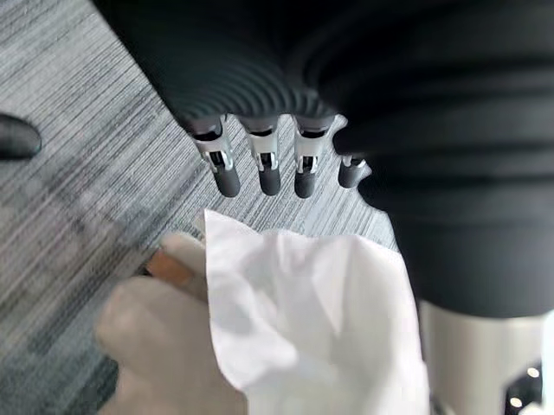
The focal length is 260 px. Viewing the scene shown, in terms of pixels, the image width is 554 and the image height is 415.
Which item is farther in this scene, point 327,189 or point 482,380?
point 327,189

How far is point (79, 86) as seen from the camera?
1.367 ft

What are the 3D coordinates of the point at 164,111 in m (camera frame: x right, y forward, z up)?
(-0.223, 0.488, 0.194)

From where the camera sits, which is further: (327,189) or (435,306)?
(327,189)

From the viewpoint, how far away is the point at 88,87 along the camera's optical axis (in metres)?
0.423

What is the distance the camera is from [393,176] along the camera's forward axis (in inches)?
2.61

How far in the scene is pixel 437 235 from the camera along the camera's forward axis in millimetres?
64

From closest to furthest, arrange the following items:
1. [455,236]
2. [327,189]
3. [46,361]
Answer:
[455,236] < [46,361] < [327,189]

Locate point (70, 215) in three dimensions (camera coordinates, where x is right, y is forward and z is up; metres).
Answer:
(-0.327, 0.402, 0.000)

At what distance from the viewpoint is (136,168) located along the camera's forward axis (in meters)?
0.458

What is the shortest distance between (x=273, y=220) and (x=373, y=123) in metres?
0.575

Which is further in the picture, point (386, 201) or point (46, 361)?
point (46, 361)

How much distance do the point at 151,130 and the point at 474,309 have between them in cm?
52.9

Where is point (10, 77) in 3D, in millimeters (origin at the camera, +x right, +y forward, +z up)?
(-393, 370, 199)

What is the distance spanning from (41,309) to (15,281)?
0.173 ft

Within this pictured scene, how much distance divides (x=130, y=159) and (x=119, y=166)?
20 mm

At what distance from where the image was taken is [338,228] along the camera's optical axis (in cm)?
76.2

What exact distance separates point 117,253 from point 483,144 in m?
0.503

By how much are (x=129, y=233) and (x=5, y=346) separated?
213 millimetres

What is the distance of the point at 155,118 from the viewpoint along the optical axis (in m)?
0.478

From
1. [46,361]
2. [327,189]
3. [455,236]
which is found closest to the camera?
[455,236]

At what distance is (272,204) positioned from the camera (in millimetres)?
632

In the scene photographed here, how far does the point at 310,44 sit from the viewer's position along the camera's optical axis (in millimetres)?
58
